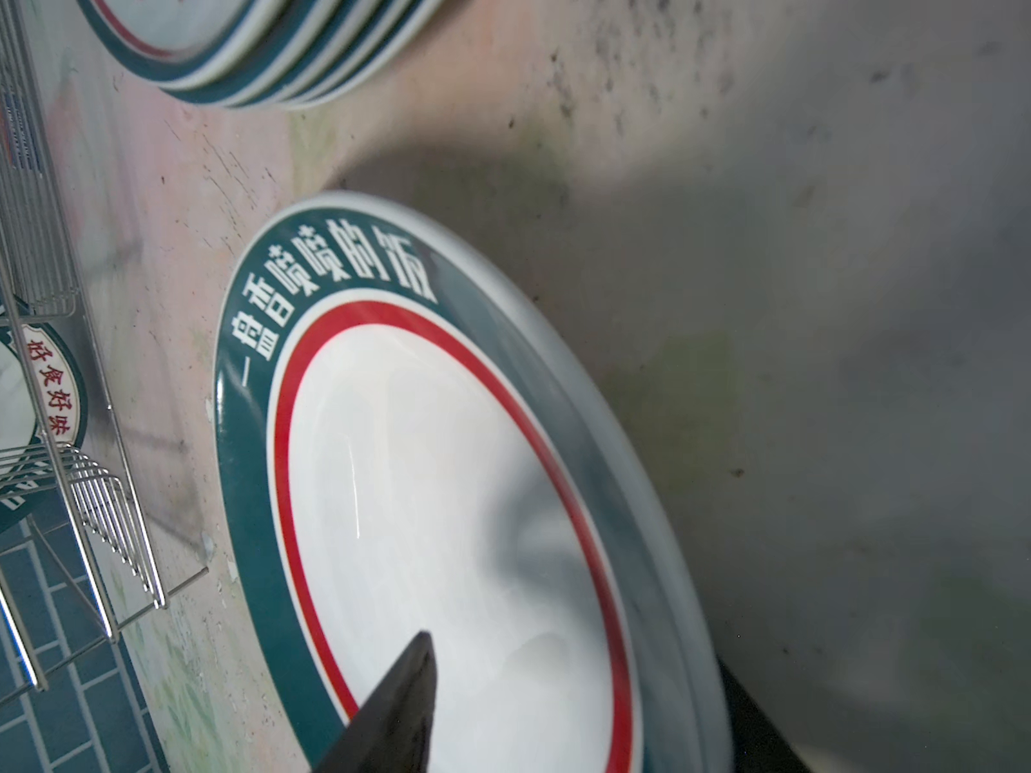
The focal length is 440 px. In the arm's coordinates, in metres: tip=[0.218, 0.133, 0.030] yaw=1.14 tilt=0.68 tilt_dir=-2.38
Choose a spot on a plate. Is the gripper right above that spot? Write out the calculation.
Plate: at (437, 489)
Going straight down, the gripper lands at: (571, 626)
Error right in the image ≈ -0.044 m
Error up in the image ≈ 0.022 m
Image right, in the arm's axes = (cos(yaw), sin(yaw)) = (cos(1.14), sin(1.14)) = (0.418, 0.909)
Image up, in the arm's axes = (-sin(yaw), cos(yaw)) = (-0.909, 0.418)
Move = error right · image right + error up · image up = -0.044 · (0.418, 0.909) + 0.022 · (-0.909, 0.418) = (-0.038, -0.031) m
Goal = tip + move = (0.218, 0.133) + (-0.038, -0.031) = (0.180, 0.102) m
Distance to move = √((-0.038)² + (-0.031)²) = 0.049 m
Lined up (within 0.02 m)? 0.049 ≥ 0.02, so no
